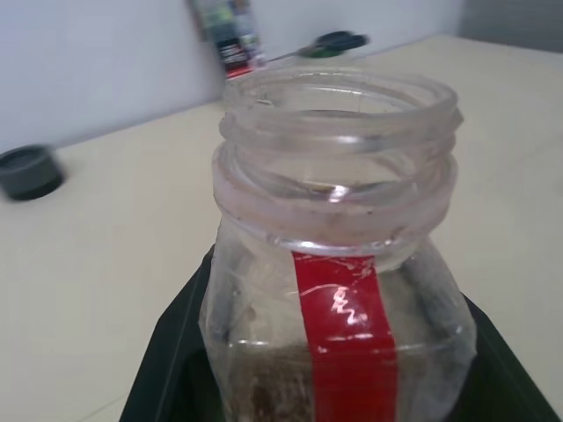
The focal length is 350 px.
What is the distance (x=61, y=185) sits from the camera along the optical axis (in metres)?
0.427

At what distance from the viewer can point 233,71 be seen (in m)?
0.500

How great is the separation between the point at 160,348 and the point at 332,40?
65.8 cm

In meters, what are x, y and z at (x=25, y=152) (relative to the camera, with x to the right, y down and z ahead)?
(-0.322, -0.075, 0.425)

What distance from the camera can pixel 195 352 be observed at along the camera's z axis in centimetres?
6.3

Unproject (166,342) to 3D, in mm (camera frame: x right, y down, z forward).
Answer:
(-22, 24, 64)

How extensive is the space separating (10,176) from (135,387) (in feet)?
1.450

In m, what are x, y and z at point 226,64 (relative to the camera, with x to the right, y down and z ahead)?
(-0.084, -0.213, 0.497)

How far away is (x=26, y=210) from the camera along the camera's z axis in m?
0.391

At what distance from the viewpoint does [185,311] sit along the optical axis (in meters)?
0.070

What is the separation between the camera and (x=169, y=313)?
71mm

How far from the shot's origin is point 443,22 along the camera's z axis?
0.823 meters

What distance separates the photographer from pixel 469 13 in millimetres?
812

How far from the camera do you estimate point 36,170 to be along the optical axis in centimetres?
39.7
